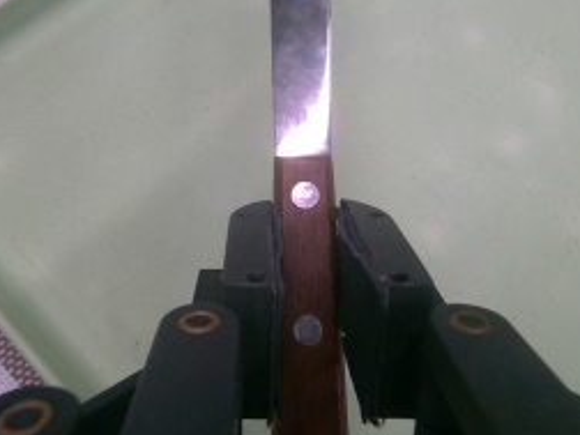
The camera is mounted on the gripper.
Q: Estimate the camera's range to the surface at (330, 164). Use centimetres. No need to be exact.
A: 10 centimetres
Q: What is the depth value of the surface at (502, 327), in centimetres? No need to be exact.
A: 7 centimetres
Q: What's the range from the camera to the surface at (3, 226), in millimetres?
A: 140 millimetres
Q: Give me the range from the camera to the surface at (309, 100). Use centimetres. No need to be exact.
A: 10 centimetres
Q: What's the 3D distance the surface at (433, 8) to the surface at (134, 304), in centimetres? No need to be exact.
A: 15 centimetres
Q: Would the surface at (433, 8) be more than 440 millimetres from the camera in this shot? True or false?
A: false
